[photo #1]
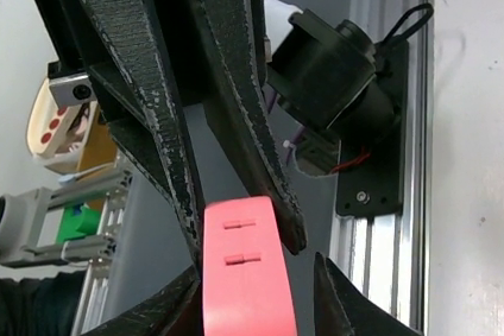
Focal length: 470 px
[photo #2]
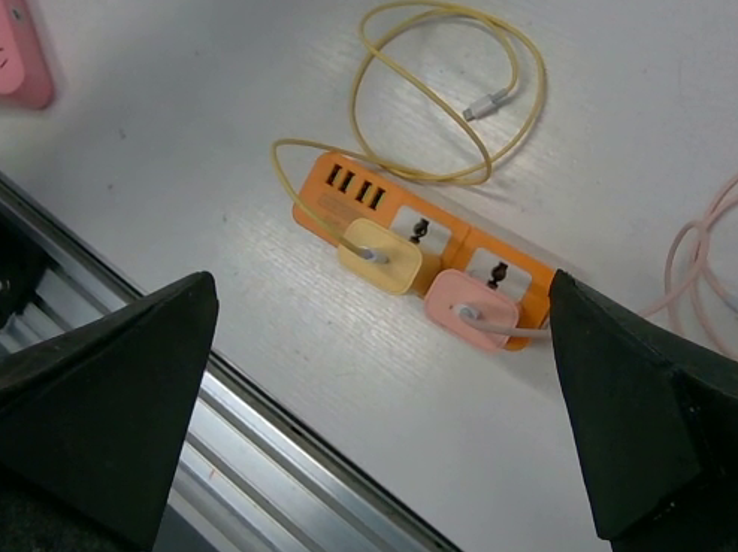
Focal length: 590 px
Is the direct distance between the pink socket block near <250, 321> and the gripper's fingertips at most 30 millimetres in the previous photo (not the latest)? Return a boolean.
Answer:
False
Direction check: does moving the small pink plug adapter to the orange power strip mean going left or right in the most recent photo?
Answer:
Left
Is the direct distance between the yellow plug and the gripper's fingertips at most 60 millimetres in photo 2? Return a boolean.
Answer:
False
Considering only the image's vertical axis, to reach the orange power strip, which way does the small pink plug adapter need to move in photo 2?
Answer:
Up
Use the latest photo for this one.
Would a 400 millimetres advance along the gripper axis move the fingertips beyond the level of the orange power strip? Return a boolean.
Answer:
True
